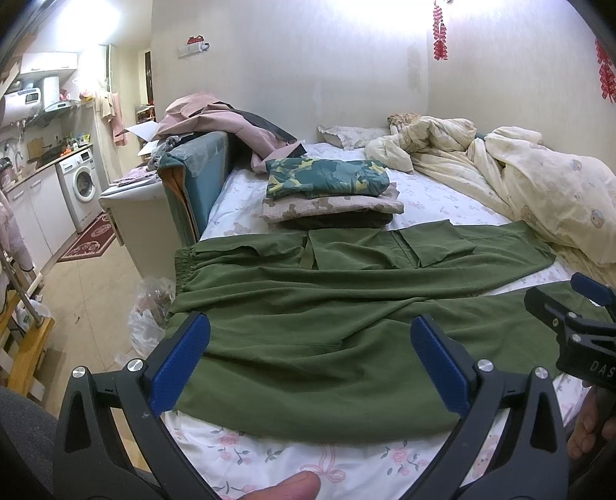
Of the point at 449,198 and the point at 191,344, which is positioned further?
the point at 449,198

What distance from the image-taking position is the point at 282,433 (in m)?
0.19

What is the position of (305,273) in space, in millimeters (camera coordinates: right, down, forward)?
(-5, 44, 398)

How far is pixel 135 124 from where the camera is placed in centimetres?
236.5

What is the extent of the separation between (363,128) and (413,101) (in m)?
0.55

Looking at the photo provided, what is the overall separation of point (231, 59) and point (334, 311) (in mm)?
1662

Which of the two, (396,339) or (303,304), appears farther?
(303,304)

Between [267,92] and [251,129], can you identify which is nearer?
[251,129]

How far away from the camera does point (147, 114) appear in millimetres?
2465

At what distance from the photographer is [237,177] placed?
857 millimetres

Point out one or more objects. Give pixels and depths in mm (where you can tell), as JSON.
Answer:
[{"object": "plastic bag", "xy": [148, 319], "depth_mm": 659}, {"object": "floral bed sheet", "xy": [293, 458]}, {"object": "crumpled cream duvet", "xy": [539, 185]}]

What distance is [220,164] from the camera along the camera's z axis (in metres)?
0.71

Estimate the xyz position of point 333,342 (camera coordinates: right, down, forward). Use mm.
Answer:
(32, 123, 288)

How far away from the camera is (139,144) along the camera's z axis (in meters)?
2.56

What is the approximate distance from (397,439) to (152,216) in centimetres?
83.2

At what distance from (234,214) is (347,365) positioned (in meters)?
0.46

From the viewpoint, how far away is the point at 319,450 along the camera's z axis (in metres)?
0.18

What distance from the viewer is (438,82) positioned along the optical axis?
1293 millimetres
